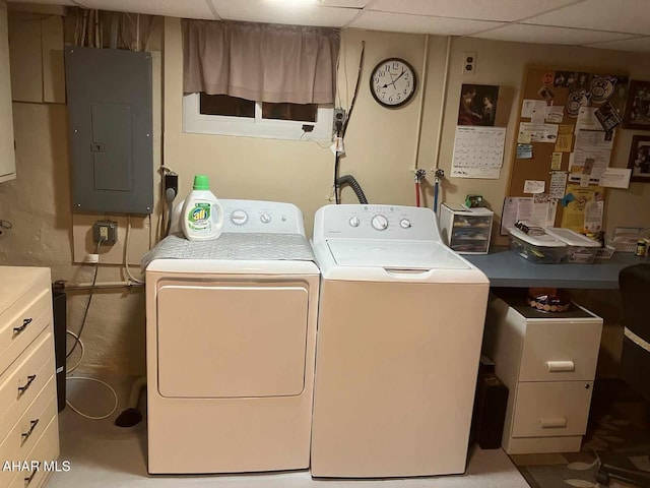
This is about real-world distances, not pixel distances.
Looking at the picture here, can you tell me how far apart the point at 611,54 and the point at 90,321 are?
3.00 meters

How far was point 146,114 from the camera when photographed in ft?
8.28

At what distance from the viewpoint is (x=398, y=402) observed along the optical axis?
85.9 inches

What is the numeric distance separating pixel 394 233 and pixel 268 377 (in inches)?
34.6

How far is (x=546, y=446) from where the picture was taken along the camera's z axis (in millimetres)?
2475

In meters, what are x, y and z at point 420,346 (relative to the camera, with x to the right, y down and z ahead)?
(0.37, 0.40, 2.13)

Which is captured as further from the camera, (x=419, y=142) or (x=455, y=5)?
(x=419, y=142)

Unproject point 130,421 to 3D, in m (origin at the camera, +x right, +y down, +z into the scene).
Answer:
(-0.90, 0.82, 2.51)

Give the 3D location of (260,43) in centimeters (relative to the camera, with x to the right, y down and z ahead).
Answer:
(-30, -93, 252)

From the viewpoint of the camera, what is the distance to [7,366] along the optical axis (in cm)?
170

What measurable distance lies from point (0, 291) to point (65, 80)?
1.14 meters

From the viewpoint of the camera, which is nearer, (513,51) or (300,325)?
(300,325)

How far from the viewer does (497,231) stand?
2.89 metres

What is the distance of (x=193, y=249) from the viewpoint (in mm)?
2135

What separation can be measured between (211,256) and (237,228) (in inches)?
17.4

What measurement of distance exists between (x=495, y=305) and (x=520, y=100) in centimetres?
104

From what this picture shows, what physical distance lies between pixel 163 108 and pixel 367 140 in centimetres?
99

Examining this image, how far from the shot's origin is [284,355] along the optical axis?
2102 mm

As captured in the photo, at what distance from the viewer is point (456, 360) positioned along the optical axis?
2168 mm

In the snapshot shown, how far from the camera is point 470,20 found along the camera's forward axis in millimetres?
2191

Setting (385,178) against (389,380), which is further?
(385,178)
